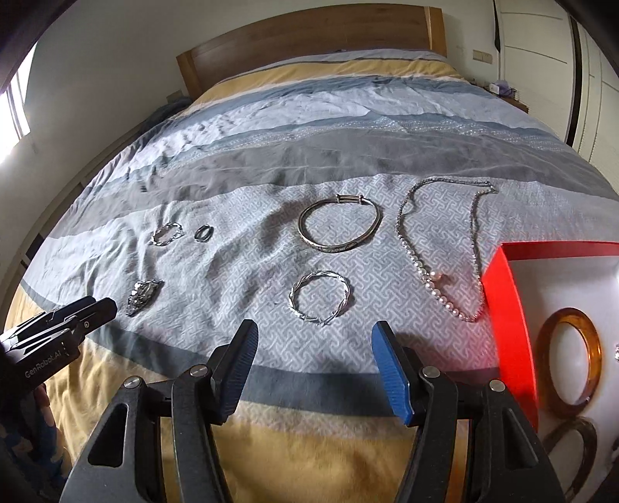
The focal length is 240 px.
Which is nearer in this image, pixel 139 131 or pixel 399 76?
pixel 399 76

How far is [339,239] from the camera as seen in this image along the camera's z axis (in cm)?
17.9

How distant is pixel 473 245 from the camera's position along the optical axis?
0.484 feet

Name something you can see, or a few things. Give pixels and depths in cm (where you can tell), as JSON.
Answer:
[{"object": "amber-coloured round bangle", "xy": [572, 371]}, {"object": "red-edged white box", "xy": [506, 310], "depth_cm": 9.5}, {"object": "braided silver bracelet", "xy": [320, 297]}, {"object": "wide engraved silver bangle", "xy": [340, 224]}]

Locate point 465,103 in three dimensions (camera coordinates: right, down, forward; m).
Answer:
(0.390, -0.414, 0.422)

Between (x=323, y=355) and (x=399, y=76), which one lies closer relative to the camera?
(x=323, y=355)

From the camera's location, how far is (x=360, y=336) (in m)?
0.128

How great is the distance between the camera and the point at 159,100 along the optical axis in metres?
1.330

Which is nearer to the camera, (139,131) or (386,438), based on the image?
(386,438)

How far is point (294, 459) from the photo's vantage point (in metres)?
0.091

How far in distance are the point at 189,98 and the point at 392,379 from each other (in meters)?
2.064

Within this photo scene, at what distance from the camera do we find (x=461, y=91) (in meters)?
0.530

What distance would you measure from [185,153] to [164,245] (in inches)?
13.22

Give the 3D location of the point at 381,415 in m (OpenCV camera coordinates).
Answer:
(0.033, 0.076, 0.098)

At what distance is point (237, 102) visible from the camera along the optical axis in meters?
0.771

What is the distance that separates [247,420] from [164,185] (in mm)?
389

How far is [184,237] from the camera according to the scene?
0.731 feet

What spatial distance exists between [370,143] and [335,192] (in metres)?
0.118
